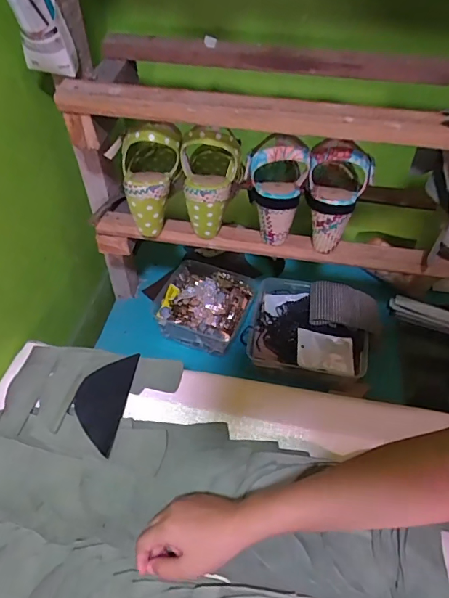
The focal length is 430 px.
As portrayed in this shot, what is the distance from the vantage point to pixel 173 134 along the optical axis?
1.841ft

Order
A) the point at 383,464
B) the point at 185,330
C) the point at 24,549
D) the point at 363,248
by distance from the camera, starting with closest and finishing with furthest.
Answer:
the point at 383,464 → the point at 24,549 → the point at 363,248 → the point at 185,330

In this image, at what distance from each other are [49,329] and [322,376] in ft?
1.496

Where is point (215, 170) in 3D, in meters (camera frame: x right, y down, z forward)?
(-0.015, -0.213, 0.709)

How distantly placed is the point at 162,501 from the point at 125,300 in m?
0.459

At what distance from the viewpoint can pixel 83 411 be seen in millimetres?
546

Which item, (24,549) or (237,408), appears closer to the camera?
(24,549)

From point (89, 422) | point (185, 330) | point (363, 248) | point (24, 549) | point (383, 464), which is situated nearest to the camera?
point (383, 464)

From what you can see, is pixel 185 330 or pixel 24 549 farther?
pixel 185 330

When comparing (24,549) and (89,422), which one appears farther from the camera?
(89,422)

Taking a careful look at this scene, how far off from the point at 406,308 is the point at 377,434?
361mm

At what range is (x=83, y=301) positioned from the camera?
0.812 m

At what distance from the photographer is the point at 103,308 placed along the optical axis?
893 millimetres

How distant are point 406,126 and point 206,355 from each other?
499mm

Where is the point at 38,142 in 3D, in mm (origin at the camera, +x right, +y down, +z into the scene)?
(-262, -220, 601)

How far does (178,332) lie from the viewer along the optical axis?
30.48 inches

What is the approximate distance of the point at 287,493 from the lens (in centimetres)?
40.9

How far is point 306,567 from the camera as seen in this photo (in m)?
0.446

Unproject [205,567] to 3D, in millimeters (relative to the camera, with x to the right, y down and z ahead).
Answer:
(-18, 249, 396)

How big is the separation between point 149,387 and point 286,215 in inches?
11.55

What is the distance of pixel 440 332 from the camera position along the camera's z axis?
2.668ft

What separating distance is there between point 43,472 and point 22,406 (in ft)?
0.308

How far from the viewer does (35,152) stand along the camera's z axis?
60.0cm
